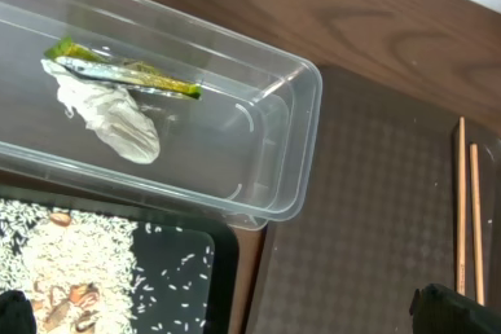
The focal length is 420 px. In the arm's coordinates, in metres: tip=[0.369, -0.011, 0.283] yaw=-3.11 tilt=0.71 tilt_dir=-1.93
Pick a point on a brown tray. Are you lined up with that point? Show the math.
Brown tray: pixel (364, 247)
Spot straight below the gripper: (113, 261)
Offset right in the image: about 0.255 m
Offset up in the image: about 0.012 m
Image right, in the arm's axes = (cos(yaw), sin(yaw)) = (cos(-3.11), sin(-3.11)) = (-1.000, -0.032)
Image up, in the arm's axes = (-sin(yaw), cos(yaw)) = (0.032, -1.000)
Move = offset right * image right + offset up * image up = 0.255 * (-1.000, -0.032) + 0.012 * (0.032, -1.000) = (-0.255, -0.020) m
Target = tip + move = (0.369, -0.011) + (-0.255, -0.020) = (0.114, -0.031) m
Distance to move = sqrt((-0.255)^2 + (-0.020)^2) = 0.256 m
Lined up (within 0.02 m)? 0.256 >= 0.02, so no
